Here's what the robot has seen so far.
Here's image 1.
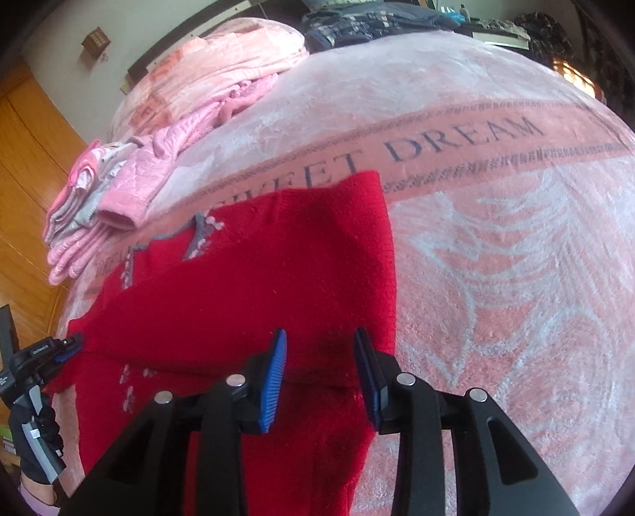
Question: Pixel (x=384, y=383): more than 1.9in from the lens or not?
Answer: yes

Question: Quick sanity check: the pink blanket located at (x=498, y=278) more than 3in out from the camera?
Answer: yes

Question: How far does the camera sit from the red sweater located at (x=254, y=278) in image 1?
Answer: 6.8in

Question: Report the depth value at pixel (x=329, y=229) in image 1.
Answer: 6.5in

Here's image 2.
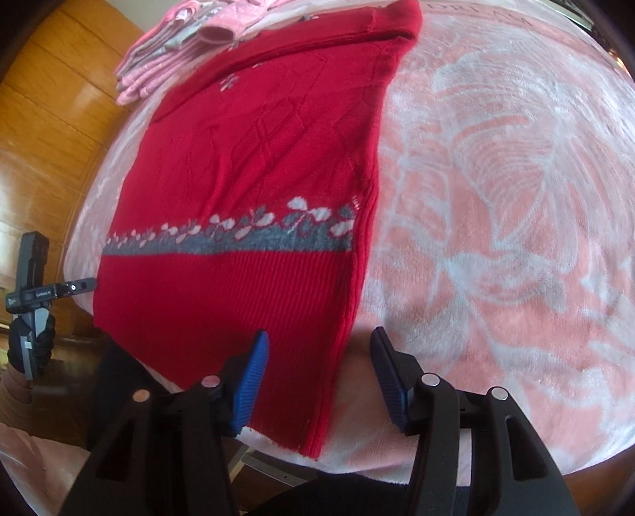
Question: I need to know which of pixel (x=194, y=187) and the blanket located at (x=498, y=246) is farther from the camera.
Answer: pixel (x=194, y=187)

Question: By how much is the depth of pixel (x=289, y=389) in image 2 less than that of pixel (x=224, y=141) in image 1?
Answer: 11.8in

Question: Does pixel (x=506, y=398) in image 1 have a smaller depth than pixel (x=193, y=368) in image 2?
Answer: yes

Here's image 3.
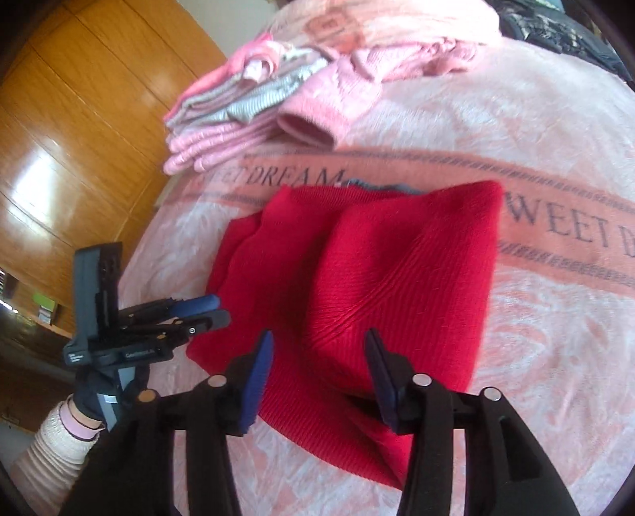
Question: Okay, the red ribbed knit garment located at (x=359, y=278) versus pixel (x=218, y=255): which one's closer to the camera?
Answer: the red ribbed knit garment located at (x=359, y=278)

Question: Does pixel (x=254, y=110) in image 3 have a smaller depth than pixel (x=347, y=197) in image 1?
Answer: no

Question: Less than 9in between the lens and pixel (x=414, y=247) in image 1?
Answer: yes

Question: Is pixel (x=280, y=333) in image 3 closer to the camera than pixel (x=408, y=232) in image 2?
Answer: no

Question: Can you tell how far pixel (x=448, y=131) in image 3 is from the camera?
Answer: 11.1in

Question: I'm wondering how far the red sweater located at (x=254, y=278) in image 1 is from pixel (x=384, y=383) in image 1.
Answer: 4.9in

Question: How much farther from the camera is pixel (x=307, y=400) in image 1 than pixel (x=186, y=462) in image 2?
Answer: 3.3in

